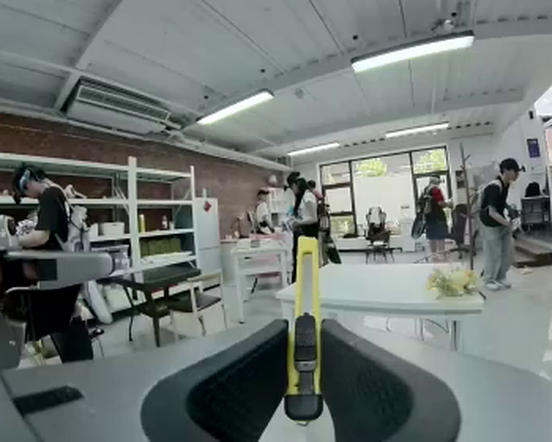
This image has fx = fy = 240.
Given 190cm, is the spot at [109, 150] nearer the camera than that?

Nope.

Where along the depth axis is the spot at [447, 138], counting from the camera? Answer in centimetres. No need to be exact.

Looks like 431cm.

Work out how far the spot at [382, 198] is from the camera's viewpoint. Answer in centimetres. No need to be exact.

Approximately 496cm.

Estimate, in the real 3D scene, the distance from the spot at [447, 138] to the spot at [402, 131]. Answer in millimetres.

About 1473mm.

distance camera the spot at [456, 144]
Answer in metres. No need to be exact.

The camera is 4.24m from the spot at [456, 144].

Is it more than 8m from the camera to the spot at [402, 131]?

Nope.

